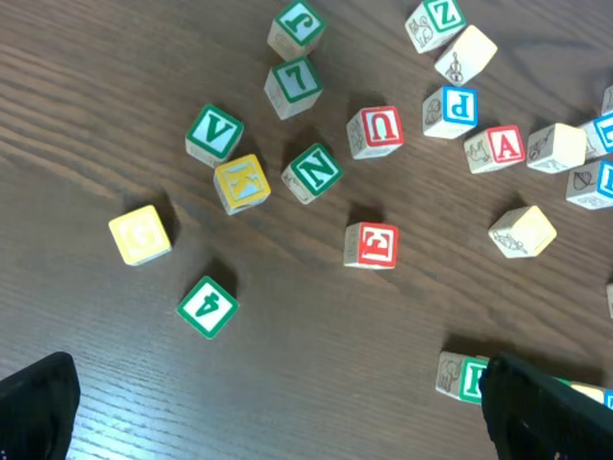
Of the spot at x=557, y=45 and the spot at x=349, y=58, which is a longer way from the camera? The spot at x=557, y=45
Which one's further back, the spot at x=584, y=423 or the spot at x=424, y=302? The spot at x=424, y=302
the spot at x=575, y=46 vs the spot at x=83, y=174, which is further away The spot at x=575, y=46
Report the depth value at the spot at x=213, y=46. 31.7 centimetres
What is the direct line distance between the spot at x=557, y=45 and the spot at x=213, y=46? 32.0 centimetres
